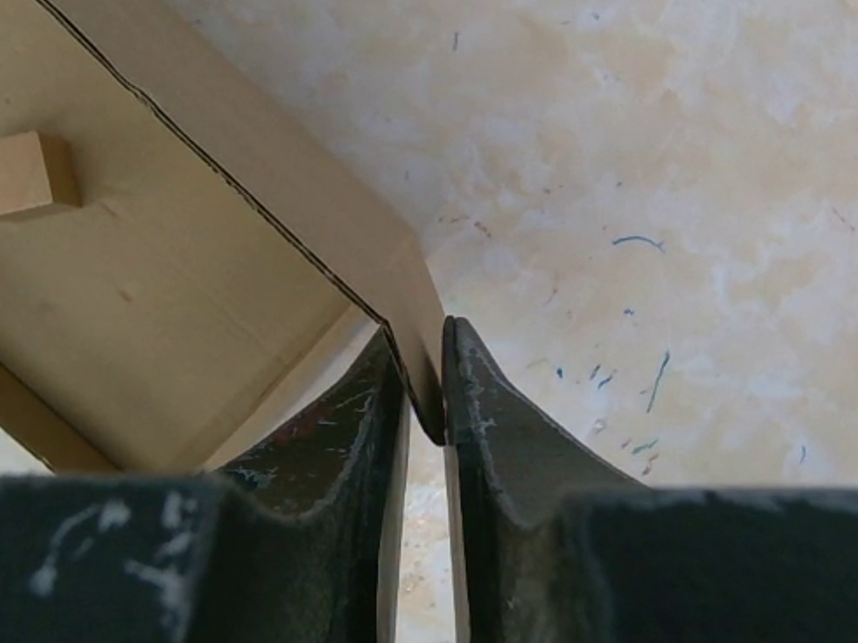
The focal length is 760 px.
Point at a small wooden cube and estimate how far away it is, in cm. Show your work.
Pixel: (21, 169)
Opposite edges: (14, 136), (31, 217)
Span in the image = sqrt((31 - 14)^2 + (217 - 136)^2) = 83 px
Actual span ≈ 2.7 cm
Depth = focal length * actual span / span in the image = 760 * 2.7 / 83 = 24.7 cm
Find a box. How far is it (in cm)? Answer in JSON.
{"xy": [119, 317], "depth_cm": 27.4}
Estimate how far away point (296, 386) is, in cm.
27.8
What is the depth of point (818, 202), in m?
0.301
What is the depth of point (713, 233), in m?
0.297
